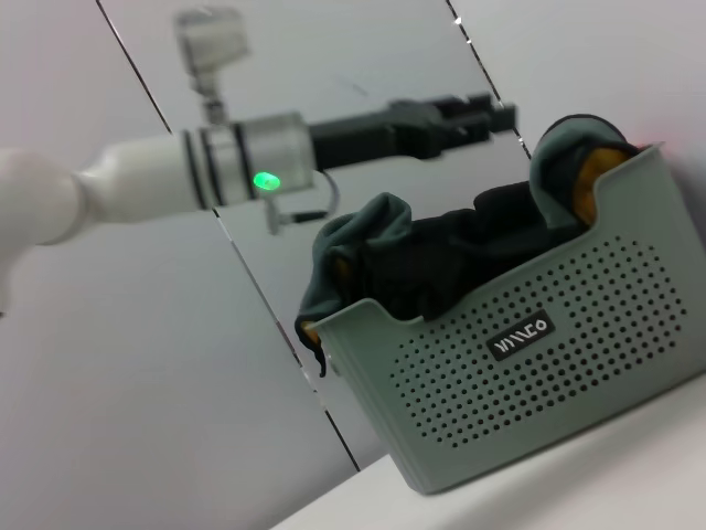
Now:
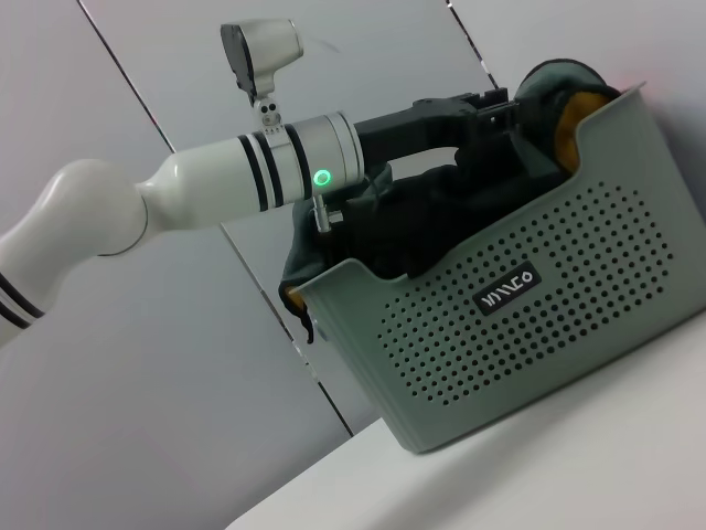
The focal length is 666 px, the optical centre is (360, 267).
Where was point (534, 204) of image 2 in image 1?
[551, 254]
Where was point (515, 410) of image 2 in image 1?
[524, 456]
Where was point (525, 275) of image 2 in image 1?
[539, 323]
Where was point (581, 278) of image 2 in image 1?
[595, 329]
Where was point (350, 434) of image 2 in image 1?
[356, 467]
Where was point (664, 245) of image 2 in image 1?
[678, 301]
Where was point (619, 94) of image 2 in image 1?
[638, 151]
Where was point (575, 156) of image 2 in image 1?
[593, 209]
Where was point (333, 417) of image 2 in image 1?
[339, 448]
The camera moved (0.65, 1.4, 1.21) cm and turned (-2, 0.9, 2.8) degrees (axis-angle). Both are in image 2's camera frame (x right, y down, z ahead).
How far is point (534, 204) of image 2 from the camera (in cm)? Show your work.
In image 1: (551, 254)
Lens distortion: small
With the camera's turn undone = (551, 254) rotated by (2, -0.9, -2.8) degrees = (539, 222)
Disparity in y = 222 − 204 = 18 px
Pixels from centre = 222 − 267 = -45 px
Depth = (focal length × move down − pixels from centre × move ahead) / disparity = (666 × 1.4 − (-45) × 1.21) / 18 = (932.4 − (-54.45)) / 18 = 986.85 / 18 = 54.8 cm
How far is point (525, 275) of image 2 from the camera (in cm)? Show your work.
In image 1: (539, 323)
Lens distortion: small
With the camera's turn undone = (539, 323) rotated by (2, -0.9, -2.8) degrees = (529, 291)
Disparity in y = 291 − 275 = 16 px
Pixels from centre = 291 − 267 = 24 px
Depth = (focal length × move down − pixels from centre × move ahead) / disparity = (666 × 1.4 − 24 × 1.21) / 16 = (932.4 − 29.04) / 16 = 903.36 / 16 = 56.5 cm
